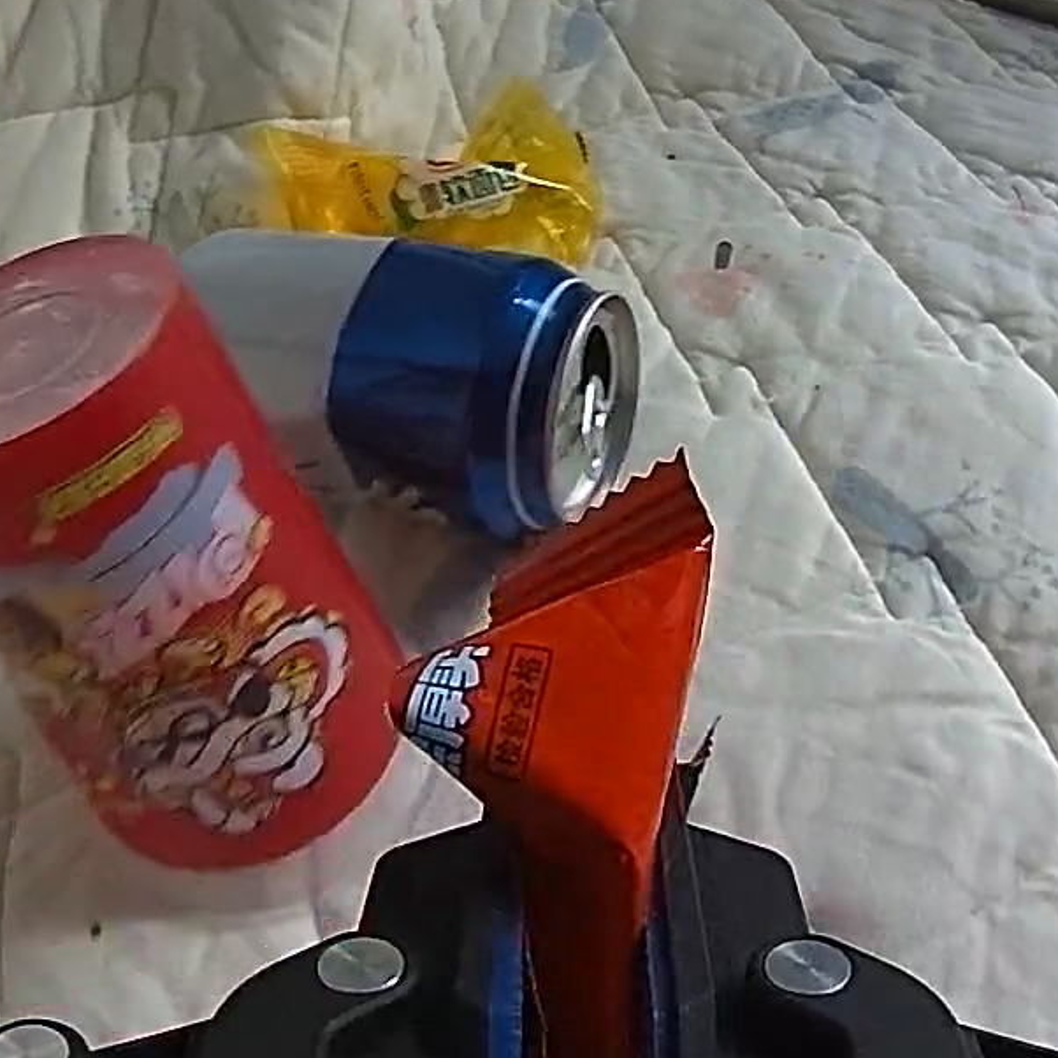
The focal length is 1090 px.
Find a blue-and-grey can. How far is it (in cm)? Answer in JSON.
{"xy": [473, 380], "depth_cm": 22.3}
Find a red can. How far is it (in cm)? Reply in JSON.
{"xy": [102, 491], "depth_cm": 14.3}
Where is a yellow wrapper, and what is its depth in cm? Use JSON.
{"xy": [522, 188], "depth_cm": 32.5}
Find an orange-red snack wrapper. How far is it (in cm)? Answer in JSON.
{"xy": [561, 712], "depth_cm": 9.3}
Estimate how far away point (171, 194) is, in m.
0.337
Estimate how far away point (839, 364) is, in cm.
29.6
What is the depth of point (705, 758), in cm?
21.5
